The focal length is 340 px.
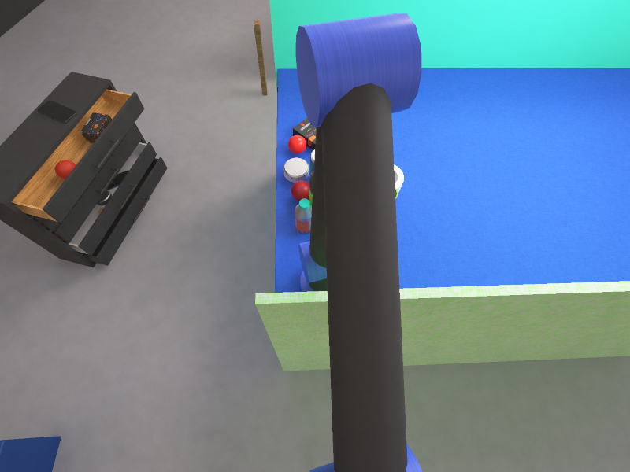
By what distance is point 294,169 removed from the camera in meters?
1.11

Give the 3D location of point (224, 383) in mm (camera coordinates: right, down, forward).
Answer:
(-392, 636, 1450)

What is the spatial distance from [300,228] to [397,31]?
2.378 feet

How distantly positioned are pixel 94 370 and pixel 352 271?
1.61 meters

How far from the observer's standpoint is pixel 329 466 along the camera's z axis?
0.34 metres

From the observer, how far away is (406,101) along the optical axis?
0.35m

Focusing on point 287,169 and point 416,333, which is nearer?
point 416,333

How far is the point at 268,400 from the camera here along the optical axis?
4.670ft

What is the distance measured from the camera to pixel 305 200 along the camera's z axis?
0.94 meters

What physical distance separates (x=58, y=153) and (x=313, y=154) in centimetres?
115.6

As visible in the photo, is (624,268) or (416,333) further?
(624,268)

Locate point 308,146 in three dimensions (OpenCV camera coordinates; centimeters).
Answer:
(-2.4, -32.0, 120.6)

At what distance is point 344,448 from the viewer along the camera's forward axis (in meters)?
0.32

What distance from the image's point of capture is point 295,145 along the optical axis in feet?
3.76

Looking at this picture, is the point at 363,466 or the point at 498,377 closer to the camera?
the point at 363,466

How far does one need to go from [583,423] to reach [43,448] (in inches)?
84.25

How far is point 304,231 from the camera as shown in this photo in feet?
3.35

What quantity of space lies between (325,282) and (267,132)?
5.118 ft

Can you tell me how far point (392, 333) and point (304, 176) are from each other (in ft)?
2.81

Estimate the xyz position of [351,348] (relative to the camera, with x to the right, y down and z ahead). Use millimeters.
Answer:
(34, 104, 311)

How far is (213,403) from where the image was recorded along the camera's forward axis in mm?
1413

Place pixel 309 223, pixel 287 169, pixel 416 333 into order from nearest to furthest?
1. pixel 416 333
2. pixel 309 223
3. pixel 287 169

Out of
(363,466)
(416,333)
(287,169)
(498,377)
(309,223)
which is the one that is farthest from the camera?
(498,377)
